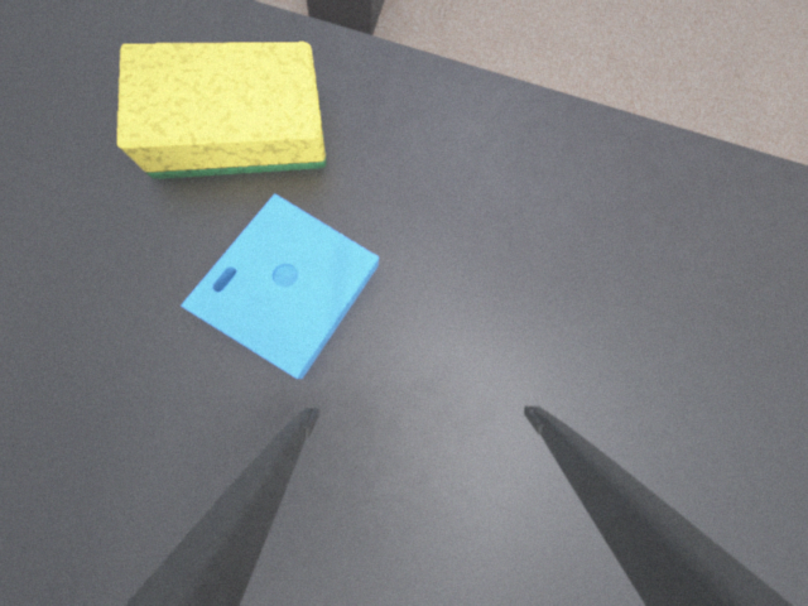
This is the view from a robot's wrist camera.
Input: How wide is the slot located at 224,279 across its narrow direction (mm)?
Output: 6 mm
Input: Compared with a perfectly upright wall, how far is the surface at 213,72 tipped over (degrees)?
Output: 90°
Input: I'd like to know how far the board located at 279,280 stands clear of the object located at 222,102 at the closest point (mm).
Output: 25 mm
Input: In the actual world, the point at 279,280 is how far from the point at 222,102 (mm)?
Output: 107 mm
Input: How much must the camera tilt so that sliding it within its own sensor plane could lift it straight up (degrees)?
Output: 75°
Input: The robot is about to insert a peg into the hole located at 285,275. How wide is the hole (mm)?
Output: 14 mm
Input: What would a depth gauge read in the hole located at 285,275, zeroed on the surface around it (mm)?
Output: 4 mm
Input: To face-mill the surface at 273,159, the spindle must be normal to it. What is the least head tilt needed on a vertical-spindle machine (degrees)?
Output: 88°
